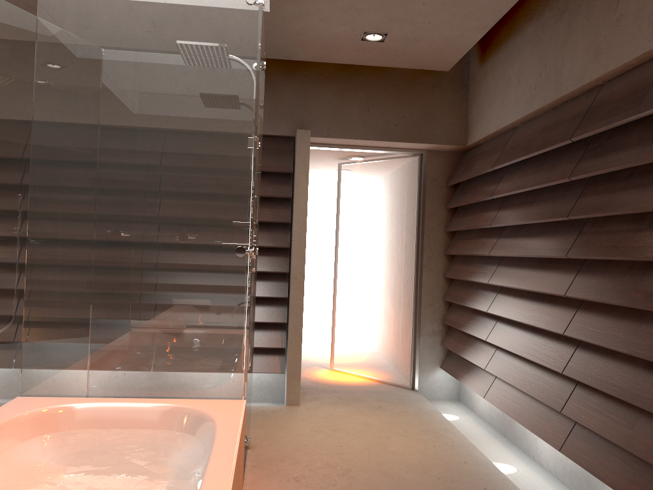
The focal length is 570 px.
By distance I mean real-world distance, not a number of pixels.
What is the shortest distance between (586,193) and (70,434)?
97.1 inches

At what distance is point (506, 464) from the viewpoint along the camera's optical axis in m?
3.29

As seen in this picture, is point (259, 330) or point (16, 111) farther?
point (259, 330)

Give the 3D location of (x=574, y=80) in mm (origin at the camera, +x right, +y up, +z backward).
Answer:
(1268, 844, -2895)

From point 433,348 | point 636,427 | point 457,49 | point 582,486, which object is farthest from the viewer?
point 433,348

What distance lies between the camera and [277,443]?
3.29 metres

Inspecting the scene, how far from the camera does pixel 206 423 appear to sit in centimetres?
209

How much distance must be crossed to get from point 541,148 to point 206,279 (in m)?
1.94

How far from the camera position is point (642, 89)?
2346 millimetres

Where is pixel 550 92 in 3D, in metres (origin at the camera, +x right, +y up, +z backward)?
(1.24, 0.85, -3.14)

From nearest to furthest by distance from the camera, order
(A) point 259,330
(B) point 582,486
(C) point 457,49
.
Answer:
1. (B) point 582,486
2. (C) point 457,49
3. (A) point 259,330

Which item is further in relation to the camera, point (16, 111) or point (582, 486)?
point (582, 486)

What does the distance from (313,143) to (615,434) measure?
3075 millimetres

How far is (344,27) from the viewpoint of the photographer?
346 cm

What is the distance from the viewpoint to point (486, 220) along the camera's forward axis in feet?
12.6

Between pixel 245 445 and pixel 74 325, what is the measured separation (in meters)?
0.87

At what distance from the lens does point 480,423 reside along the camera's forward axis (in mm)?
4062

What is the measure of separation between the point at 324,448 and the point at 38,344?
167 centimetres

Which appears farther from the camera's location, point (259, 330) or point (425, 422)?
point (259, 330)

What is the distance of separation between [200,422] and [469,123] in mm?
3253

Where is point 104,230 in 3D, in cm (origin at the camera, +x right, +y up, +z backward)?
(-90, 6, -230)

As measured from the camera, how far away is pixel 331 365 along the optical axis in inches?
211

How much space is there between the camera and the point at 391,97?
14.5 ft
